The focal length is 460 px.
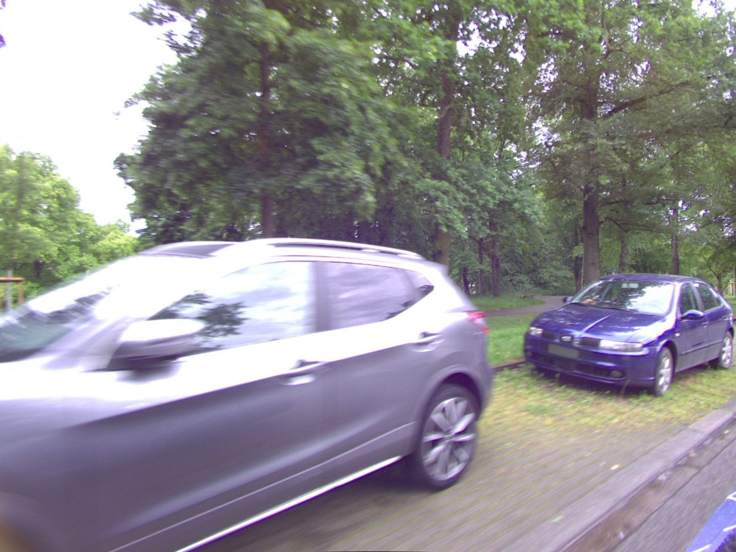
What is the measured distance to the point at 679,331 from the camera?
220 inches

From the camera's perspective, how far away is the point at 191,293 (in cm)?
205

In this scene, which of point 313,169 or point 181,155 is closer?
point 313,169

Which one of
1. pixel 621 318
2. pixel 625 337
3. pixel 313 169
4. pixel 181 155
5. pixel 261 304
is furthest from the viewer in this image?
pixel 181 155

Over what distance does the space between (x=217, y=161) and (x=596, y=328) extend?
6.18 metres

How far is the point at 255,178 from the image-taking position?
720 centimetres

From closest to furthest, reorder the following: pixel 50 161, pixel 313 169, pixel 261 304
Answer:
pixel 261 304, pixel 313 169, pixel 50 161

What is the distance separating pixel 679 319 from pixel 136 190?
338 inches

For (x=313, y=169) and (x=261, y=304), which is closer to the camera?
(x=261, y=304)

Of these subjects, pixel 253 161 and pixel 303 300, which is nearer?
pixel 303 300

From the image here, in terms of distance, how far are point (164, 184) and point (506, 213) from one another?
32.8 feet

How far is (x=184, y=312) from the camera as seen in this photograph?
204cm

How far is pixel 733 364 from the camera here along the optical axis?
7034 mm

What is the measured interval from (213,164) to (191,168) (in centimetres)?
93

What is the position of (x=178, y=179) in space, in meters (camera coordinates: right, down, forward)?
(-3.12, -1.53, 7.53)

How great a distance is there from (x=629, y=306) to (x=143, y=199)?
26.4 ft

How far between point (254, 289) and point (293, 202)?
947 cm

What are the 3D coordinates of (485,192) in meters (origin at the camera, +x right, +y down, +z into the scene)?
(3.14, -2.16, 12.19)

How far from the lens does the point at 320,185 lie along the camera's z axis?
645 cm

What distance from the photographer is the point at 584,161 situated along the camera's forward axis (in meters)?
16.3

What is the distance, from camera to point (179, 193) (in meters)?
9.54

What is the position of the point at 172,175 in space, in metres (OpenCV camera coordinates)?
(-3.17, -1.58, 7.44)

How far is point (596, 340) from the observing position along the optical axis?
5524 millimetres
